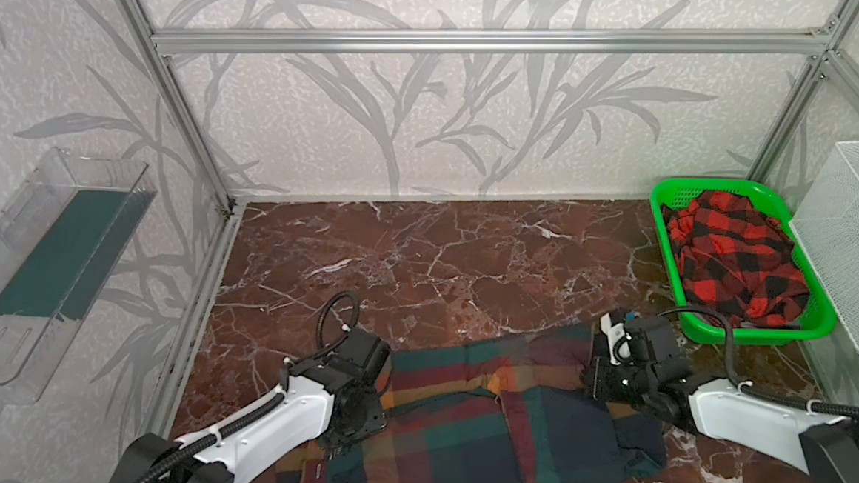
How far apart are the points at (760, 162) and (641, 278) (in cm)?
38.3
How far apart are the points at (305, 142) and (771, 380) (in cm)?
102.3
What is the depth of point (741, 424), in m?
0.593
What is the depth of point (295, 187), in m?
1.277
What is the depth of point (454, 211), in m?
1.233
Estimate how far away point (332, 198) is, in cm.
127.9
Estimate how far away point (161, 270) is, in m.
1.051
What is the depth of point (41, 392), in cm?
59.1
